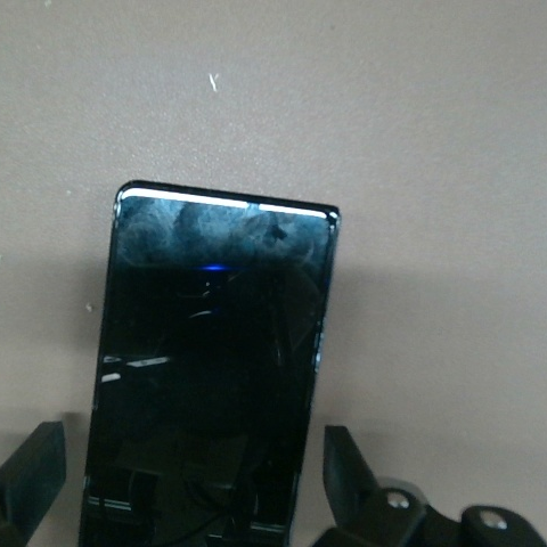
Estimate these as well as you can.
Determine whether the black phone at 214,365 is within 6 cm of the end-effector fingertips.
yes
